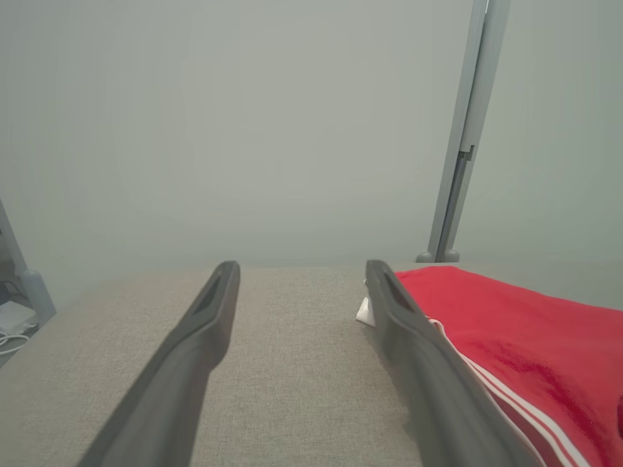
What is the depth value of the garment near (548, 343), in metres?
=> 0.236
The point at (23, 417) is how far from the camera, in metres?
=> 0.247
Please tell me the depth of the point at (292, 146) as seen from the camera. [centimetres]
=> 67.6
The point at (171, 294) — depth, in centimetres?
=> 41.7
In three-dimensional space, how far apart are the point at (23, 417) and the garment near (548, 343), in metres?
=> 0.430
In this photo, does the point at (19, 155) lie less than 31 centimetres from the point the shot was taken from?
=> no
